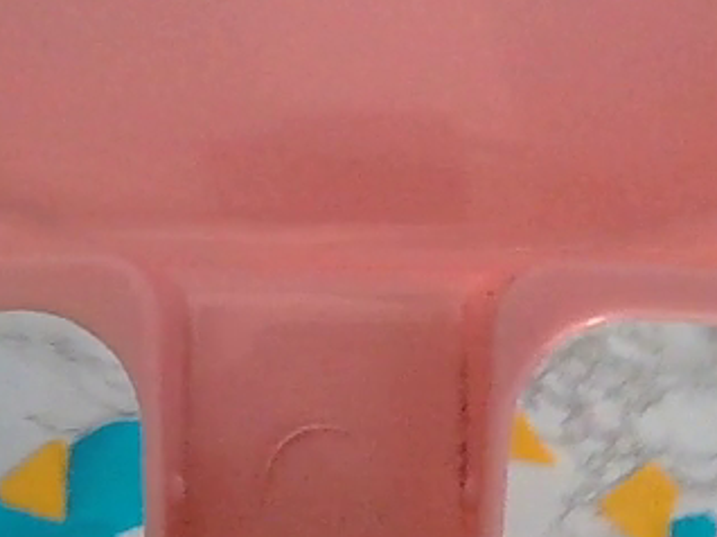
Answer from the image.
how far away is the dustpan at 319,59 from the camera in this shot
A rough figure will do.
11 cm.
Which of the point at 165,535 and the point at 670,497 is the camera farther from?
The point at 670,497.
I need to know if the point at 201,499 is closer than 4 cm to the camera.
No.
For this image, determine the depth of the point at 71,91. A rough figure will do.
11 cm.
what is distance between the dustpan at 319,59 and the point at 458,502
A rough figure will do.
6 cm.
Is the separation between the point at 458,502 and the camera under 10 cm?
Yes.
